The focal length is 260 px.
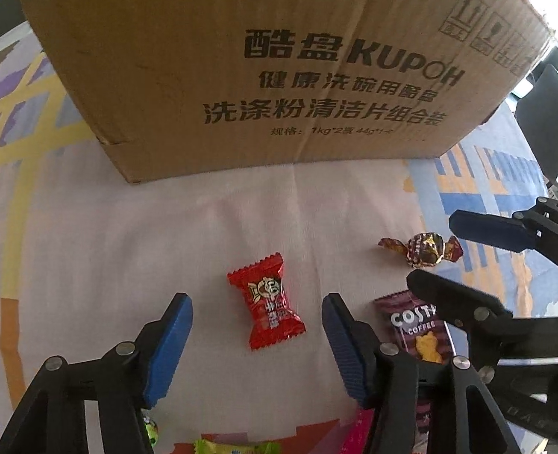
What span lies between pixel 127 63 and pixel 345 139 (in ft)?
0.373

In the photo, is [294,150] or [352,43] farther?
[294,150]

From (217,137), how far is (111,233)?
81 mm

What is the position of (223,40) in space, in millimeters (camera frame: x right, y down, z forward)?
(-16, -57, 65)

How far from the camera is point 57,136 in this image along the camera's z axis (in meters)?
0.141

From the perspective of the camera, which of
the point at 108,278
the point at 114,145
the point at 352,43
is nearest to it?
the point at 352,43

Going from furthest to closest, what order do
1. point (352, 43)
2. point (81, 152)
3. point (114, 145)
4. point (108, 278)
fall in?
point (81, 152)
point (108, 278)
point (114, 145)
point (352, 43)

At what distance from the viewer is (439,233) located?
6.36 inches

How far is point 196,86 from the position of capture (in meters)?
0.081

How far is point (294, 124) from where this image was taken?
4.60 inches

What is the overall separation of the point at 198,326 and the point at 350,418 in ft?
0.326

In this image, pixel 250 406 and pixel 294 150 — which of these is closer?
pixel 250 406

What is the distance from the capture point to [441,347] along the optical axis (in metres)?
0.116

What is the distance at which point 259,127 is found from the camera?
0.114 meters

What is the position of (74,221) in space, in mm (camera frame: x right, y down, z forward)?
(-124, -4, 125)

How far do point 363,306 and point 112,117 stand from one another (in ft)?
0.501

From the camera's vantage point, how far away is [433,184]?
0.573 feet

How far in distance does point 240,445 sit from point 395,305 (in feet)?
0.372

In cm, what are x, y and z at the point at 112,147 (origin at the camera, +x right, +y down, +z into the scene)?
(-7.5, -3.7, 9.8)

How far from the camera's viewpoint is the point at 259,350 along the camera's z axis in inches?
4.79

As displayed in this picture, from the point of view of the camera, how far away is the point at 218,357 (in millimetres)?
117

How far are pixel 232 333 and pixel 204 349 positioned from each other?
16 mm

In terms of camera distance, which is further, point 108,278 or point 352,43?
point 108,278
